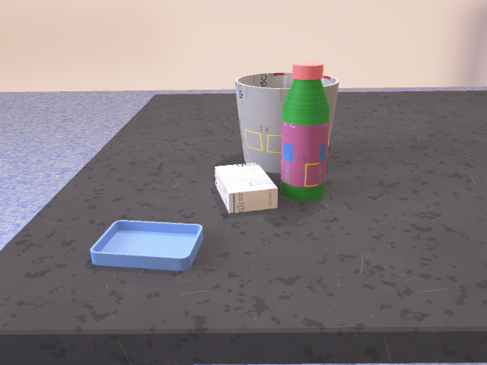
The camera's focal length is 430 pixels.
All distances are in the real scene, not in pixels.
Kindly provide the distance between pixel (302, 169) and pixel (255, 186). 5.2 cm
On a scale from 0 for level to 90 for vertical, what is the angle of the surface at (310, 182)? 90 degrees
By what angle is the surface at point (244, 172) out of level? 0 degrees
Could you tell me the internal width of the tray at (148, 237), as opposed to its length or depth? 5.2 cm
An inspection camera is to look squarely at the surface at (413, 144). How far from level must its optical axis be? 90 degrees
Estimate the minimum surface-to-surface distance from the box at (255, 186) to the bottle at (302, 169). 1.6 cm
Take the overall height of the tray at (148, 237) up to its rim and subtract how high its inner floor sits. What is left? 0.9 cm
